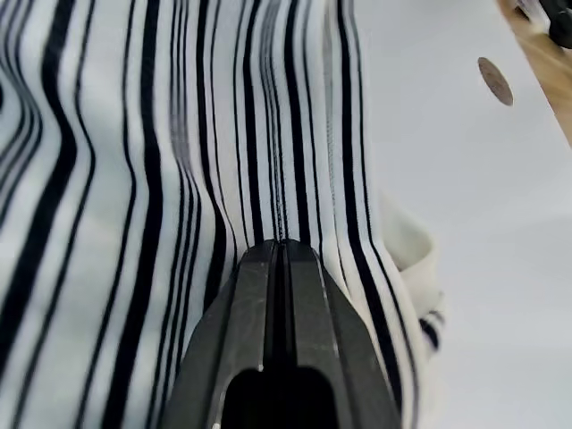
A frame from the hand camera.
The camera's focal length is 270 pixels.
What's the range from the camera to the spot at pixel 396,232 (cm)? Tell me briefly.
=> 11.1 cm from the camera.
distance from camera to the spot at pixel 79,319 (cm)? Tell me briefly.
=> Maybe 7.1 cm.
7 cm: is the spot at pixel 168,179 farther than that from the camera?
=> yes
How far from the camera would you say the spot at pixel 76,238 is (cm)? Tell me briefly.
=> Somewhere near 7.4 cm.
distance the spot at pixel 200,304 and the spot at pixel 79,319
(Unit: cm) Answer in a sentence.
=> The distance is about 3.1 cm.
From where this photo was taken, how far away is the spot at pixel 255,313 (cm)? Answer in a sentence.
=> The spot at pixel 255,313 sits about 6.2 cm away.
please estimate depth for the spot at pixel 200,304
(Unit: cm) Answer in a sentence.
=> It's roughly 8.5 cm from the lens.
